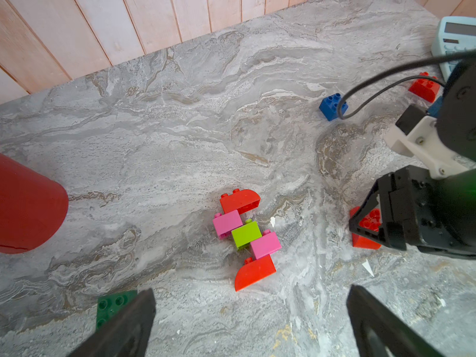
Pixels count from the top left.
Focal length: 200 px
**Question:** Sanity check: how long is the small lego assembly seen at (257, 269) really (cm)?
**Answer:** 4.3 cm

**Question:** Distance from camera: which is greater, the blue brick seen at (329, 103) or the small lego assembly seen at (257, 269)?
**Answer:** the blue brick

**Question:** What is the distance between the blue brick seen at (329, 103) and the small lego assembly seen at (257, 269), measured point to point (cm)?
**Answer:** 27.0 cm

